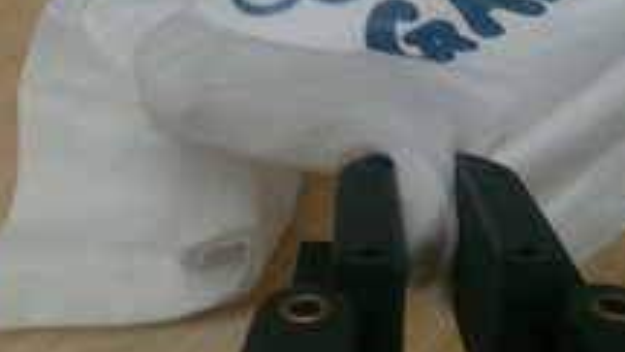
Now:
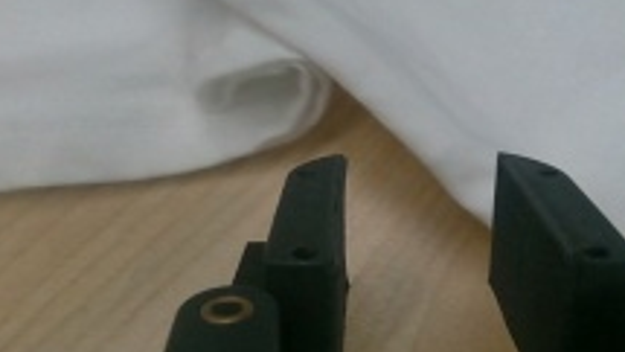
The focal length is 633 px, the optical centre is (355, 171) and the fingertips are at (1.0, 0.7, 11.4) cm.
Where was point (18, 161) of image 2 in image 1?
[35, 305]
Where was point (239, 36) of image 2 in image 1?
[210, 213]
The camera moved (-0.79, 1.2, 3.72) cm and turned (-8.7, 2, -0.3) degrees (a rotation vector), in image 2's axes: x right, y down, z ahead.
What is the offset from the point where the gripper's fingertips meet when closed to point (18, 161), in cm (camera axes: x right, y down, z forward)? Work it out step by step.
In image 1: (35, 305)
Lens distortion: small
Without the rotation = (35, 305) rotated by (8.7, -2, 0.3) degrees = (13, 207)
Shift in y = 207 - 161 = 46 px
Pixels from centre = 207 - 171 = 36 px
Depth = (focal length × move down - pixels from centre × move ahead) / shift = (633 × 1.2 - 36 × 3.72) / 46 = (759.6 - 133.92) / 46 = 625.68 / 46 = 13.6 cm
Right of the camera = (x - centre x) × depth / focal length = (18 - 355) × 13.6 / 633 = -7.2 cm
Down from the camera = (y - centre y) × depth / focal length = (161 - 171) × 13.6 / 633 = -0.2 cm
From the fingertips = (right, down, depth) - fingertips = (-7.2, -0.2, 13.6) - (1.0, 0.7, 11.4) = (-8.2, -0.9, 2.2) cm
Would closing now pinch that exact spot? no
